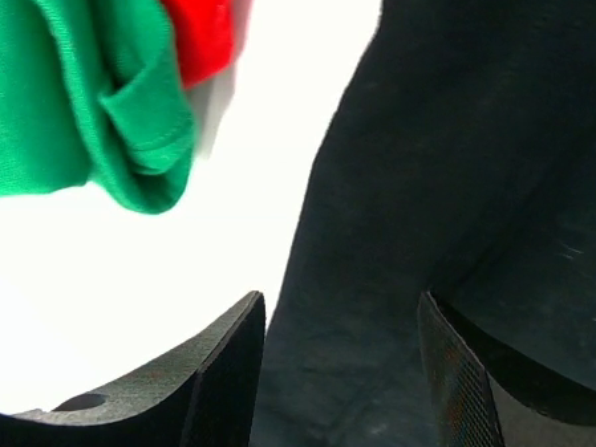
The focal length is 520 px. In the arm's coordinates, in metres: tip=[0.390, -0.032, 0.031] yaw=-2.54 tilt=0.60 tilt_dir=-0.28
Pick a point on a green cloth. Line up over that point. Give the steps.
Green cloth: at (53, 89)
Spot straight below the gripper: (364, 280)
Gap right in the picture ≈ -0.067 m
Gap up in the picture ≈ 0.059 m
Picture right, in the arm's axes = (cos(yaw), sin(yaw)) = (cos(-2.54), sin(-2.54)) = (-0.824, -0.566)
Picture up, in the arm's axes = (-sin(yaw), cos(yaw)) = (0.566, -0.824)
Move = gap right · picture right + gap up · picture up = -0.067 · (-0.824, -0.566) + 0.059 · (0.566, -0.824) = (0.089, -0.011) m
New position = tip + move = (0.390, -0.032) + (0.089, -0.011) = (0.479, -0.043) m
Length of the move = √(0.089² + (-0.011)²) = 0.090 m
Lined up already (within 0.02 m)? 0.090 ≥ 0.02, so no
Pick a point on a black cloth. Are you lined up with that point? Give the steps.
Black cloth: at (546, 153)
Spot straight below the gripper: (364, 280)
Gap right in the picture ≈ 0.048 m
Gap up in the picture ≈ 0.047 m
Picture right, in the arm's axes = (cos(yaw), sin(yaw)) = (cos(-2.54), sin(-2.54)) = (-0.824, -0.566)
Picture up, in the arm's axes = (-sin(yaw), cos(yaw)) = (0.566, -0.824)
Move = gap right · picture right + gap up · picture up = 0.048 · (-0.824, -0.566) + 0.047 · (0.566, -0.824) = (-0.013, -0.066) m
New position = tip + move = (0.390, -0.032) + (-0.013, -0.066) = (0.377, -0.098) m
Length of the move = √((-0.013)² + (-0.066)²) = 0.067 m
Lined up (within 0.02 m)? 0.067 ≥ 0.02, so no
